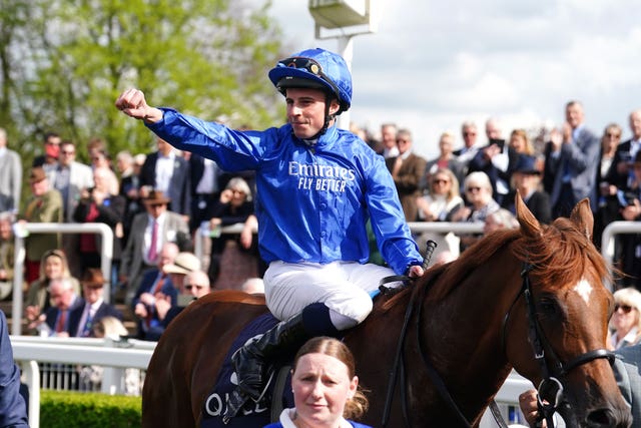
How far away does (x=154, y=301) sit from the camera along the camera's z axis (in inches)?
546

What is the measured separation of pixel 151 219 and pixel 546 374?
34.4 feet

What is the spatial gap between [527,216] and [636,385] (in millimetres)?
738

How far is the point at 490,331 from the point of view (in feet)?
20.3

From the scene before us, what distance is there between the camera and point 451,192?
46.0 feet

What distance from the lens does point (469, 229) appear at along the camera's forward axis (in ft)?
42.1

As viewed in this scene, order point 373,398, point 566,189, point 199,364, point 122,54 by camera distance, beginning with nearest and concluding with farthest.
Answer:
point 373,398, point 199,364, point 566,189, point 122,54

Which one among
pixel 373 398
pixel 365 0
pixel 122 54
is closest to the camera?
pixel 373 398

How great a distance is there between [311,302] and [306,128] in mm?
743

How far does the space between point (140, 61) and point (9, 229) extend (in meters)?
21.5

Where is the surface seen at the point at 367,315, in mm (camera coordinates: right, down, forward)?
(184, 401, 6727)

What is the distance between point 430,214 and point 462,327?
7.68m

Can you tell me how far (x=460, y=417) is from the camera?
622cm

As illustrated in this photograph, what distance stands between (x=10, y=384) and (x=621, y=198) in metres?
8.43

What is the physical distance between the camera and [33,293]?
1571 cm

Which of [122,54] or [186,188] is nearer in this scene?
[186,188]

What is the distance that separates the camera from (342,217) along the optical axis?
704cm

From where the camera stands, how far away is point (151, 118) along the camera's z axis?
6827mm

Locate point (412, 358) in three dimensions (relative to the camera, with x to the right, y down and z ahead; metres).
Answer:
(0.35, 0.55, 6.45)

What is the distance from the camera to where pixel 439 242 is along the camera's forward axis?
514 inches

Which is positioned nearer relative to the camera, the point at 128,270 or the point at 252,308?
the point at 252,308

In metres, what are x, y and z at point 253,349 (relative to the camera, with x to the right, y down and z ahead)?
(-0.27, 0.55, 6.87)

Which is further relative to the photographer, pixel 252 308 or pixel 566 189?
pixel 566 189
